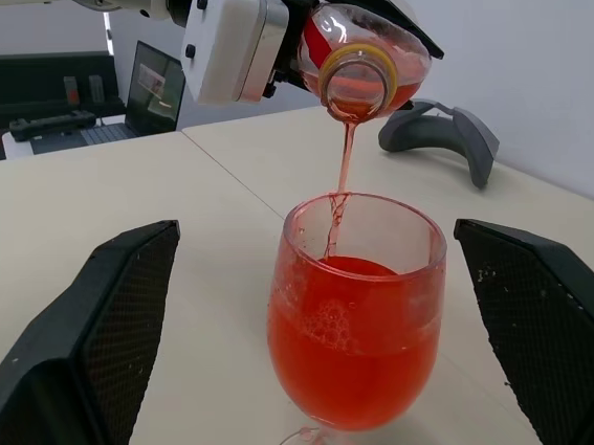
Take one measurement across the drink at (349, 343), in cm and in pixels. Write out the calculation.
True size: about 6.5 cm
Endpoints: (269, 343), (437, 343)
Size in pixels = 437 - 269 = 168 px
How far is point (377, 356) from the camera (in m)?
0.141
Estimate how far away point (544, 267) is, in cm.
7.0
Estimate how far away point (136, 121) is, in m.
0.977
